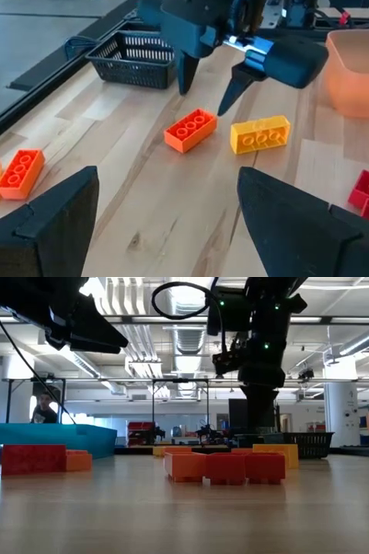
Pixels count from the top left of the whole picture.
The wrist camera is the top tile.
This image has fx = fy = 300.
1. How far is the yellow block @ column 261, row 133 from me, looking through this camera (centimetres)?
34.3cm
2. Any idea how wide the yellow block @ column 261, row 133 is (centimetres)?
3.7cm
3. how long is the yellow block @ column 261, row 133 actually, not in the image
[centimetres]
6.9cm
